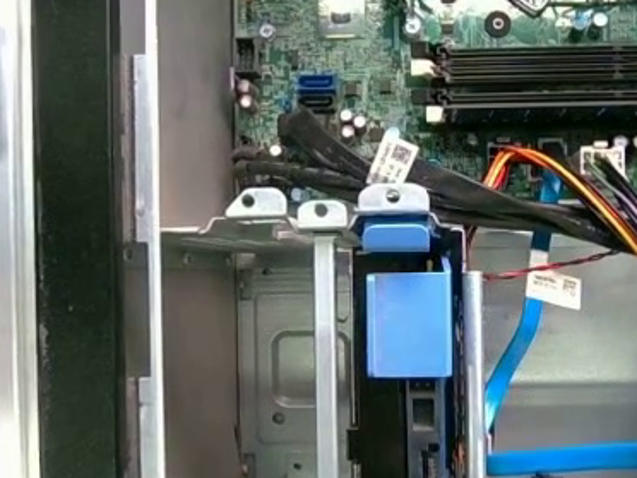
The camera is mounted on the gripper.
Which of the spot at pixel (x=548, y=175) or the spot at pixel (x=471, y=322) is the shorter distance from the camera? spot at pixel (x=471, y=322)
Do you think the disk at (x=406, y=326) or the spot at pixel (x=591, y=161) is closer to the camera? disk at (x=406, y=326)
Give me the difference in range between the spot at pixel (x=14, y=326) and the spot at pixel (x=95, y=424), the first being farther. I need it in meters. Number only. 0.192
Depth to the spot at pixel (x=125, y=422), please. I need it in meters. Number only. 0.160
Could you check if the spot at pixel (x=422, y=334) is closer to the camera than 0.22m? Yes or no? Yes
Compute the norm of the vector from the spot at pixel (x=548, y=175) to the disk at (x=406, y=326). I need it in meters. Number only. 0.132
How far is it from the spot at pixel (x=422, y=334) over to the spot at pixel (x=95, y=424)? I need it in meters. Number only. 0.078
